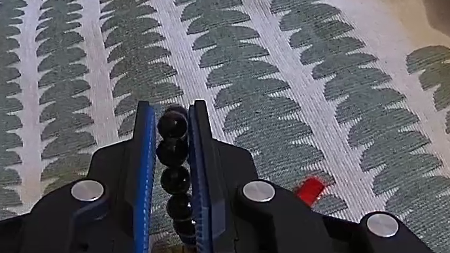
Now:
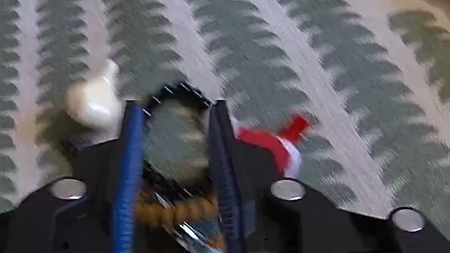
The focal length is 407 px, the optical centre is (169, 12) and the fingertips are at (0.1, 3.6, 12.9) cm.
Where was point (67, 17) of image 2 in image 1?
[69, 62]
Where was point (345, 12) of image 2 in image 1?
[360, 54]
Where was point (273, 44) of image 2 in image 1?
[284, 95]
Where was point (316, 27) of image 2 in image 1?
[330, 73]
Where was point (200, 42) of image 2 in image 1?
[208, 94]
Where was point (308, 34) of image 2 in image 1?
[321, 82]
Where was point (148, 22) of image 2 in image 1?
[152, 71]
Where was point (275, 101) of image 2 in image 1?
[288, 158]
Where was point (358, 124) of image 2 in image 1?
[373, 181]
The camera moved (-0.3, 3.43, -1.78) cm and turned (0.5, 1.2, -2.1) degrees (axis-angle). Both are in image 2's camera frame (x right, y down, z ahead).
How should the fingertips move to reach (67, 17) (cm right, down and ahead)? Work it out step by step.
Match in image 1: (69, 62)
Lens distortion: small
With the camera's turn undone = (69, 62) rotated by (-0.5, -1.2, 2.1) degrees = (58, 62)
Shift in y = 62 − 17 = 45 px
Pixels from centre = 62 − 12 = 50 px
Depth = (focal length × move down − pixels from centre × move ahead) / shift = (407 × 3.43 − 50 × (-1.78)) / 45 = (1396.01 − (-89)) / 45 = 1485.01 / 45 = 33.0 cm
Right of the camera = (x − centre x) × depth / focal length = (67 − 169) × 33.0 / 407 = -8.3 cm
Down from the camera = (y − centre y) × depth / focal length = (17 − 12) × 33.0 / 407 = 0.4 cm
Offset = (right, down, depth) − fingertips = (-8.3, 0.4, 33.0) − (0.1, 3.6, 12.9) = (-8.4, -3.2, 20.1) cm
Between the fingers? no
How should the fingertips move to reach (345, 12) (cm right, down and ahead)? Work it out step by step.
Match in image 1: (360, 54)
Lens distortion: too large to triangulate
Depth by eye ≈ 26.5 cm
Right of the camera ≈ 12.3 cm
Down from the camera ≈ 0.0 cm
Offset = (right, down, depth) − fingertips = (12.3, 0.0, 26.5) − (0.1, 3.6, 12.9) = (12.2, -3.6, 13.6) cm
Between the fingers? no
